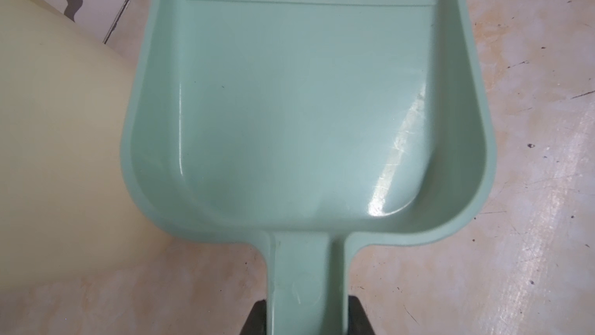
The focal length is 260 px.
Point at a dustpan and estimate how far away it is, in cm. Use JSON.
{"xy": [304, 105], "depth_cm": 12.8}
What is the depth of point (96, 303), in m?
0.329
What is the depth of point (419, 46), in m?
0.130
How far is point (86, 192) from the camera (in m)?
0.175
